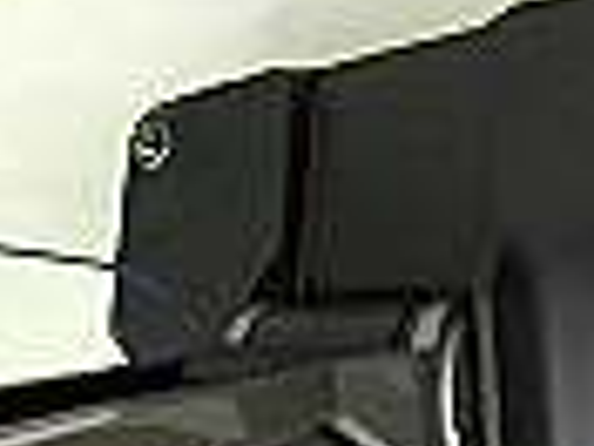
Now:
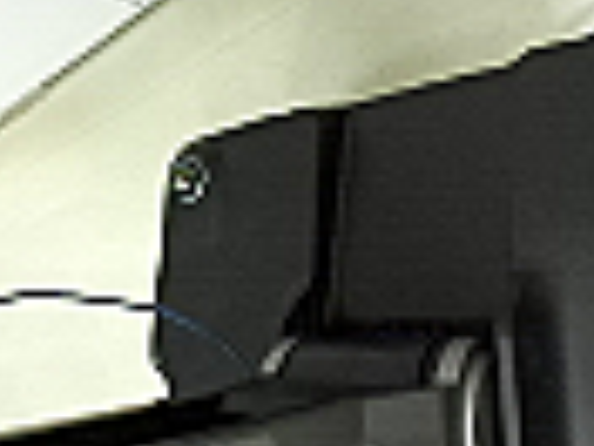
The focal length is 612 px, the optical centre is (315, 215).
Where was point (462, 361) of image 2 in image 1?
[441, 322]
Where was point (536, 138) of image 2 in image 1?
[517, 95]
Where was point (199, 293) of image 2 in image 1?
[162, 261]
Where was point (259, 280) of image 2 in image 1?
[225, 249]
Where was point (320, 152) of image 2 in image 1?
[292, 117]
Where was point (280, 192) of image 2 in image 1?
[247, 156]
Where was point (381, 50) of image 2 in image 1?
[354, 17]
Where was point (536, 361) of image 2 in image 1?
[515, 327]
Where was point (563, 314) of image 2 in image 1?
[544, 277]
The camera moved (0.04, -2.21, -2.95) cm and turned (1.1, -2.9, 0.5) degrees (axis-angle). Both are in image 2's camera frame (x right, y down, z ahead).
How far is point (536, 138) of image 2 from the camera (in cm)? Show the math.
Same point in image 1: (517, 95)
Lens distortion: small
Corrected for the turn = (517, 95) rotated by (-1.1, 2.9, -0.5) degrees = (550, 103)
Parallax in y = 103 − 138 = -35 px
Pixels from centre = 103 − 215 = -112 px
Depth = (focal length × move down − pixels from centre × move ahead) ÷ parallax = (612 × (-2.21) − (-112) × (-2.95)) ÷ (-35) = (-1352.52 − 330.4) ÷ (-35) = -1682.92 ÷ (-35) = 48.1 cm
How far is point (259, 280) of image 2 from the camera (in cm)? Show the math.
Same point in image 1: (225, 249)
Lens distortion: small
Corrected for the turn = (225, 249) rotated by (-1.1, 2.9, -0.5) degrees = (257, 261)
Parallax in y = 261 − 280 = -19 px
Pixels from centre = 261 − 215 = 46 px
Depth = (focal length × move down − pixels from centre × move ahead) ÷ parallax = (612 × (-2.21) − 46 × (-2.95)) ÷ (-19) = (-1352.52 − (-135.7)) ÷ (-19) = -1216.82 ÷ (-19) = 64.0 cm
